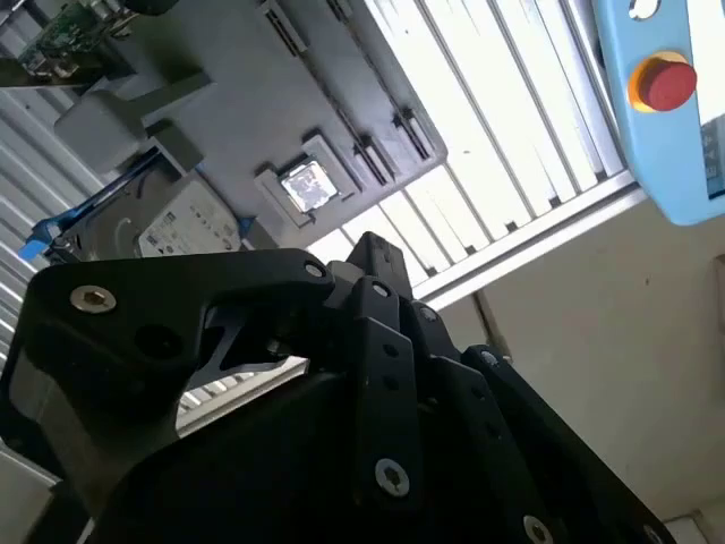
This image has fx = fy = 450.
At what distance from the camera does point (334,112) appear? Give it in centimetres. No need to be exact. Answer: Depth: 33 cm.
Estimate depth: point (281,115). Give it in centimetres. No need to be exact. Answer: 33 cm from the camera.
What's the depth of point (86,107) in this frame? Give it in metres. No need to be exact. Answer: 0.20 m or so.
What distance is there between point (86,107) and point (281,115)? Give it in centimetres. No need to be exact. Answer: Approximately 15 cm.
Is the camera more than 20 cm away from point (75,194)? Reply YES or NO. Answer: YES
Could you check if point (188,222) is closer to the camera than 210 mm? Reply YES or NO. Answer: NO
